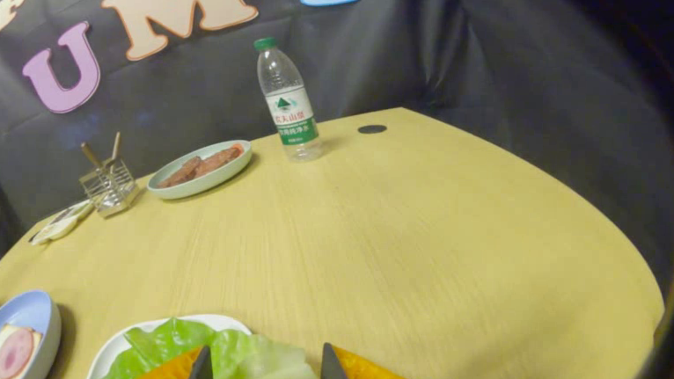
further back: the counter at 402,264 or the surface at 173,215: The surface at 173,215
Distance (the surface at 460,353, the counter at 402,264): 97 mm
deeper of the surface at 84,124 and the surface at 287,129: The surface at 84,124
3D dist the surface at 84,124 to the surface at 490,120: 1234 mm
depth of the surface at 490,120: 799 mm
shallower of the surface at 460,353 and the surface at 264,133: The surface at 460,353
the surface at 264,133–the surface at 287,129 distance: 381 mm
